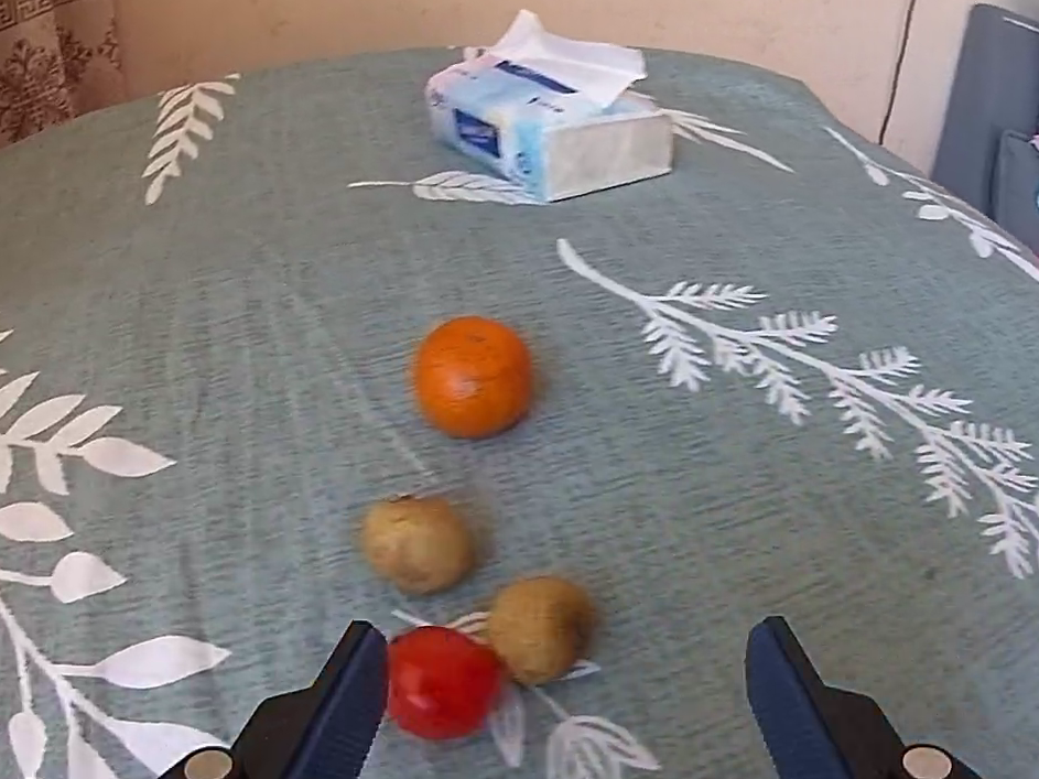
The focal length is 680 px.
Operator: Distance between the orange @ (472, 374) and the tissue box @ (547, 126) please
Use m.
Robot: about 0.171 metres
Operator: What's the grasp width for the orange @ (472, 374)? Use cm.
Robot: about 3.9 centimetres
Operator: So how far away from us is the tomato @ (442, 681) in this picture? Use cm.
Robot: about 14.5 centimetres
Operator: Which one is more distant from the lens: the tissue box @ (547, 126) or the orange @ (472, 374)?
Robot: the tissue box
